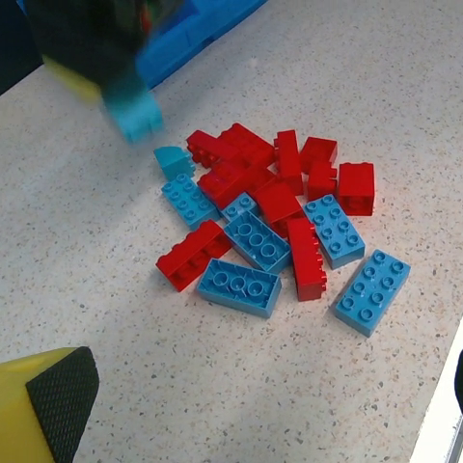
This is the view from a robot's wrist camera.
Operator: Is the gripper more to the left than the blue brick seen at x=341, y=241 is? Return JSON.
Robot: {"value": true}
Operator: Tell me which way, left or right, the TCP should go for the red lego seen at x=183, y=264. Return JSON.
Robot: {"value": "left"}
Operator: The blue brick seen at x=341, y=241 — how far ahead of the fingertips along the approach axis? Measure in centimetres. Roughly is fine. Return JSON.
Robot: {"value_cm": 22}
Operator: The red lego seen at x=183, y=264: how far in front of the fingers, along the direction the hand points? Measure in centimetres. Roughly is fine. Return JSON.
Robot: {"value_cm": 21}
